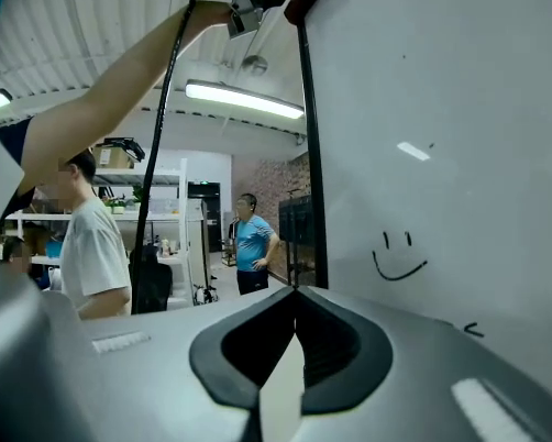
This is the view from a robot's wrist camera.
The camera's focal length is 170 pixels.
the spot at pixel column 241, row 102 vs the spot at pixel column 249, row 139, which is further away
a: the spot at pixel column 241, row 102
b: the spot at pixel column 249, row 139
b: the spot at pixel column 249, row 139

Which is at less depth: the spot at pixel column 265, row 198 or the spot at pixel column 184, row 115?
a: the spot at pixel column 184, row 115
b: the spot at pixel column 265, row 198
a: the spot at pixel column 184, row 115

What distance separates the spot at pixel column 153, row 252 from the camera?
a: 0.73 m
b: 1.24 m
b: 1.24 m

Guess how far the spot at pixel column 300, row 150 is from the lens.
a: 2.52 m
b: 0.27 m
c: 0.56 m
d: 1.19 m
a: 2.52 m

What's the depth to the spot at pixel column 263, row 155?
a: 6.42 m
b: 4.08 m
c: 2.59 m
c: 2.59 m

